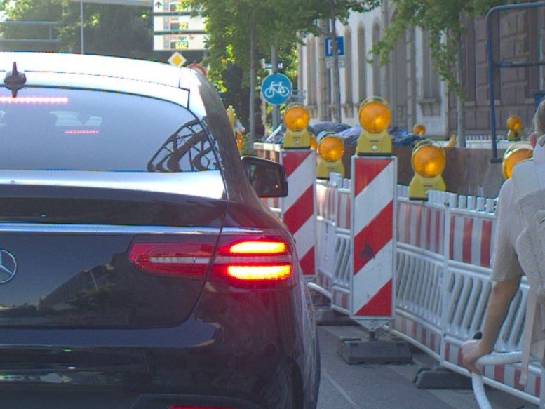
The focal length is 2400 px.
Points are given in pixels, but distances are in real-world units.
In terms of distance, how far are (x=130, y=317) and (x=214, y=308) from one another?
26 centimetres

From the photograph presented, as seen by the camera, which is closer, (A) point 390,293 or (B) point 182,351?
(B) point 182,351

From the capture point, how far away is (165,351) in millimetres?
6963

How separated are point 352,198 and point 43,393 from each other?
11183mm

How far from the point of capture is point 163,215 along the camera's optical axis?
708 cm

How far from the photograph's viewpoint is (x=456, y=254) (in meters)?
15.2

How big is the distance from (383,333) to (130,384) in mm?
10523

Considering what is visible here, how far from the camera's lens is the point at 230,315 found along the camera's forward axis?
703 cm

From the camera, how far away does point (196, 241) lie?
23.3 feet

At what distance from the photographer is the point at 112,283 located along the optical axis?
6969 mm

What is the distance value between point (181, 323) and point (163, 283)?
172mm

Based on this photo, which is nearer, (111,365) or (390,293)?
(111,365)

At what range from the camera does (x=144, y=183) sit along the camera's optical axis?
724 centimetres

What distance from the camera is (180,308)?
705 centimetres

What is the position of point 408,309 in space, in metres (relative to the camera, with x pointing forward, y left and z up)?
(15.48, -0.87, -0.66)

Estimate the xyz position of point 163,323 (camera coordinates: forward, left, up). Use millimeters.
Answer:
(7053, 318, -346)

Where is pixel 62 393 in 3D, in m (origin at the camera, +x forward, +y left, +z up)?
(6.81, 0.60, -0.53)

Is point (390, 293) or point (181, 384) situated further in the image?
point (390, 293)

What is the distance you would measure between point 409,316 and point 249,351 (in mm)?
8379

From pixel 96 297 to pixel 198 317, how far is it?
0.30 m

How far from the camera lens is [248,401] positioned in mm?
6996
